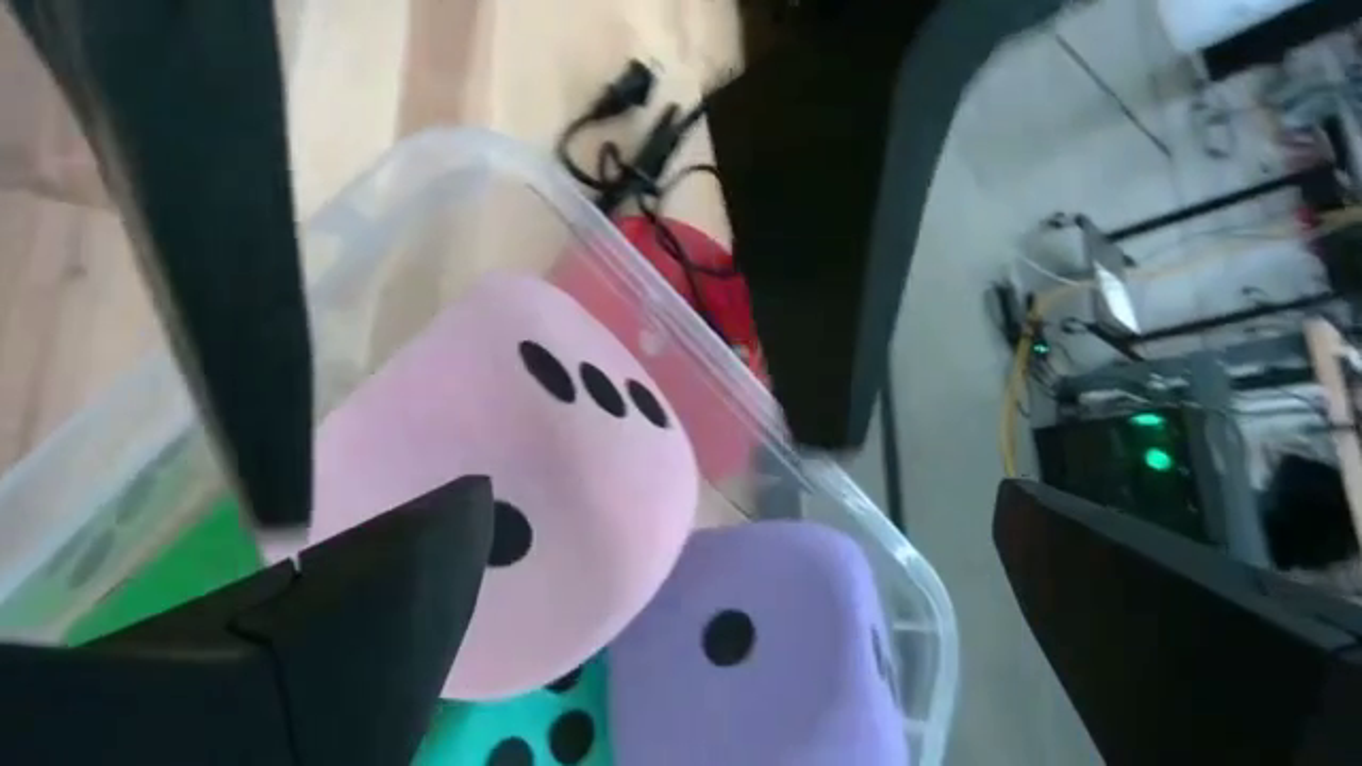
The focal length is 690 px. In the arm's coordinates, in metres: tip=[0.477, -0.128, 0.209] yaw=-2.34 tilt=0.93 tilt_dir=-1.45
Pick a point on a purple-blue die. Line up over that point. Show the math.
Purple-blue die: pixel (750, 660)
Where the gripper would land: (573, 530)
Offset right in the picture ≈ 0.064 m
Offset up in the picture ≈ -0.029 m
Picture right, in the arm's axes = (cos(yaw), sin(yaw)) = (cos(-2.34), sin(-2.34)) = (-0.696, -0.718)
Picture up, in the arm's axes = (-sin(yaw), cos(yaw)) = (0.718, -0.696)
Move = offset right · picture right + offset up · picture up = 0.064 · (-0.696, -0.718) + (-0.029) · (0.718, -0.696) = (-0.065, -0.026) m
New position = tip + move = (0.477, -0.128) + (-0.065, -0.026) = (0.412, -0.154) m
Length of the move = √((-0.065)² + (-0.026)²) = 0.070 m
Lined up before moving (within 0.02 m)? 0.070 ≥ 0.02, so no
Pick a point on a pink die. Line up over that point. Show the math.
Pink die: pixel (513, 396)
Where the gripper would land: (573, 530)
Offset right in the picture ≈ -0.014 m
Offset up in the picture ≈ 0.029 m
Picture right, in the arm's axes = (cos(yaw), sin(yaw)) = (cos(-2.34), sin(-2.34)) = (-0.696, -0.718)
Picture up, in the arm's axes = (-sin(yaw), cos(yaw)) = (0.718, -0.696)
Move = offset right · picture right + offset up · picture up = -0.014 · (-0.696, -0.718) + 0.029 · (0.718, -0.696) = (0.031, -0.010) m
New position = tip + move = (0.477, -0.128) + (0.031, -0.010) = (0.508, -0.138) m
Length of the move = √(0.031² + (-0.010)²) = 0.033 m
Lined up before moving (within 0.02 m)? 0.033 ≥ 0.02, so no
